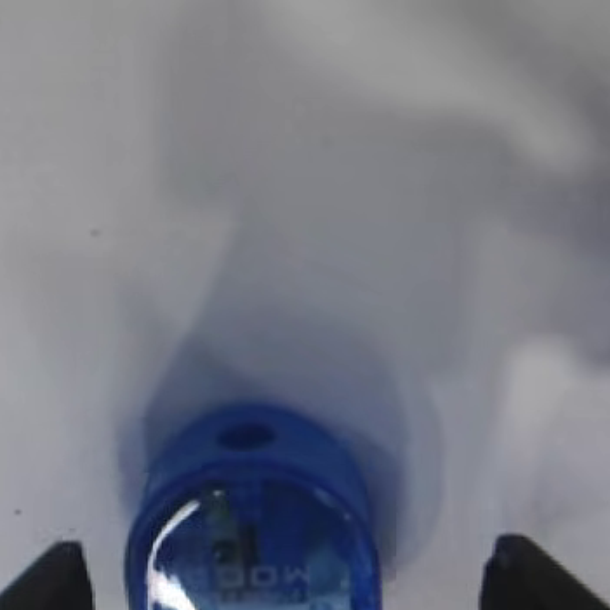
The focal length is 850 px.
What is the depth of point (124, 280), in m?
0.122
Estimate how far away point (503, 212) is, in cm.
11.6
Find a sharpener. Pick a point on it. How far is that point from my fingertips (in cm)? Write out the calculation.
Where the fingertips would meet: pixel (279, 563), depth ≈ 12.1 cm
Sharpener: pixel (254, 567), depth ≈ 11.7 cm
Forward = object depth - fingertip depth = 11.7 - 12.1 = -0.4 cm
Right of the fingertips ≈ -0.3 cm
Down from the fingertips ≈ 0.0 cm
Distance = sqrt(forward^2 + right^2 + down^2) = sqrt((-0.4)^2 + (-0.3)^2 + 0.0^2) = 0.5 cm
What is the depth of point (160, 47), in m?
0.110
